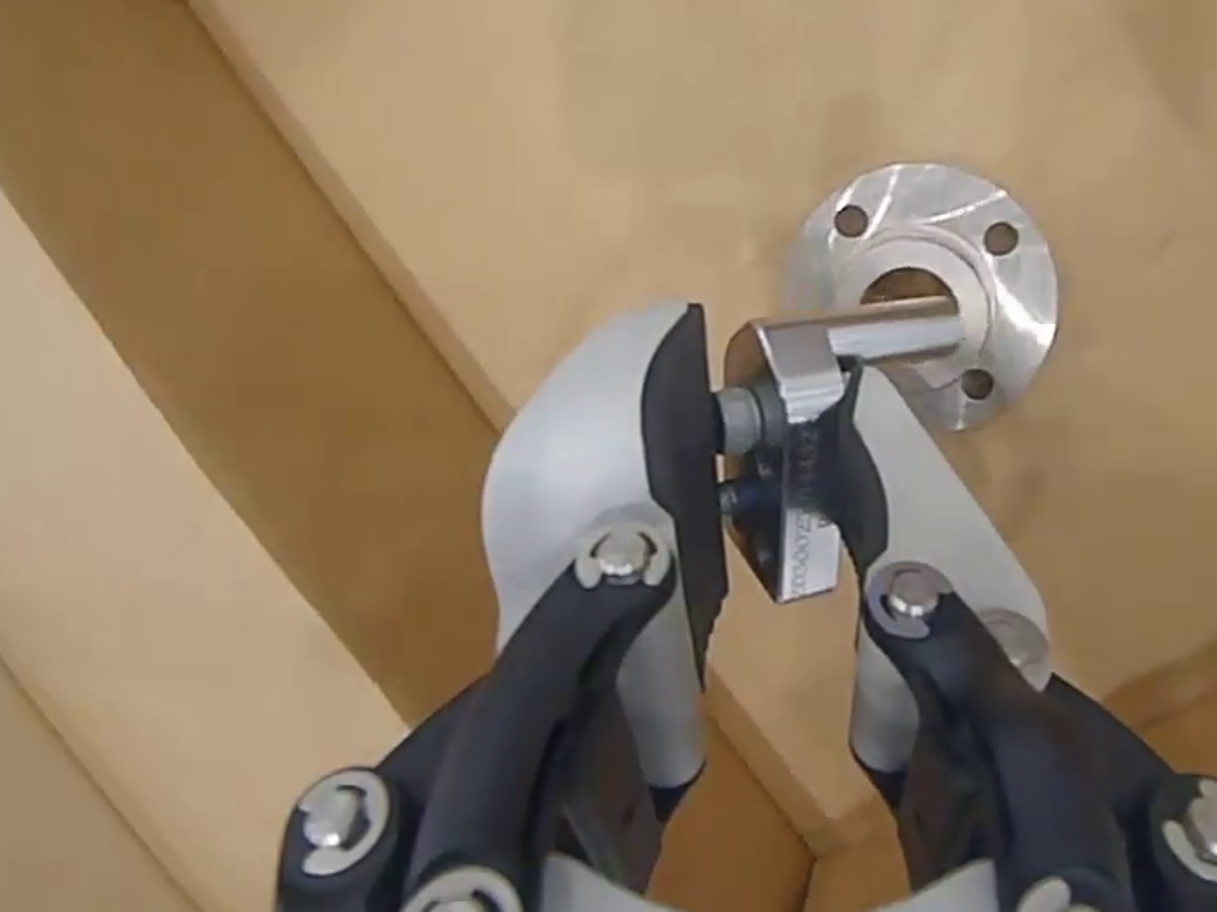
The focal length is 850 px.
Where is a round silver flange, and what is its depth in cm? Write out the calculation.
Position in the image: (909, 222)
Opposite edges: (828, 196), (1040, 366)
Apparent span = √((1040 − 828)² + (366 − 196)²) = 272 px
True span ≈ 5.5 cm
Depth = focal length × true span ÷ apparent span = 850 × 5.5 ÷ 272 = 17.2 cm
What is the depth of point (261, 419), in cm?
16.3
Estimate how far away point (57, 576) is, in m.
0.223
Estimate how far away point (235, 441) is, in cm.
15.6
